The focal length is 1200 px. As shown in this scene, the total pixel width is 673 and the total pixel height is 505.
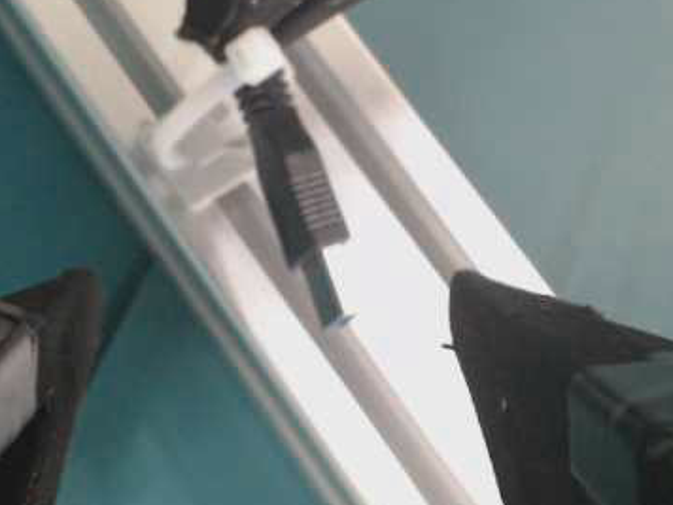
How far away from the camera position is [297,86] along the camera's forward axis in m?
0.239

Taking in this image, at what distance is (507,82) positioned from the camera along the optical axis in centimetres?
28.1

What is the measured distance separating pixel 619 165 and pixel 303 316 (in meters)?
0.095

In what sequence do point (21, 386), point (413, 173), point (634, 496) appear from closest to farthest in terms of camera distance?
1. point (634, 496)
2. point (21, 386)
3. point (413, 173)

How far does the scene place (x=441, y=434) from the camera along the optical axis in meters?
0.223

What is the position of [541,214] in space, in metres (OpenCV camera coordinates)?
(0.046, -0.009, 0.272)

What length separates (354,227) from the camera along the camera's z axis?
0.232 meters

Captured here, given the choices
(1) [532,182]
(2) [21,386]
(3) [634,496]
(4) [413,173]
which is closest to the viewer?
(3) [634,496]

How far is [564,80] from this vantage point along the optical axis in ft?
0.934

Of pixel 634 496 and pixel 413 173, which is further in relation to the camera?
pixel 413 173

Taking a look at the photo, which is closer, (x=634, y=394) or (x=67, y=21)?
(x=634, y=394)

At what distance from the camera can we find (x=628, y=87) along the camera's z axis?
0.942 feet

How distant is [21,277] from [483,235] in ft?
0.312

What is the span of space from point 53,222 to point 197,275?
0.042 meters

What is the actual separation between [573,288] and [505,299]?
121 millimetres

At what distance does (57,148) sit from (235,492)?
0.084 meters

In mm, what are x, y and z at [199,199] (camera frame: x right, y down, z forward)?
(-26, -10, 226)

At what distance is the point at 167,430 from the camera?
0.243 m

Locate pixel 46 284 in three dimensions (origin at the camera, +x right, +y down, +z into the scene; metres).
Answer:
(-0.036, 0.004, 0.150)

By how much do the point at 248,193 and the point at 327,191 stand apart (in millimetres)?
45

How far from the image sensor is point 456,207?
234 mm

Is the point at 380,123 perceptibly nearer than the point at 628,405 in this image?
No

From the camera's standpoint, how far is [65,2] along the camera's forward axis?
0.245 m
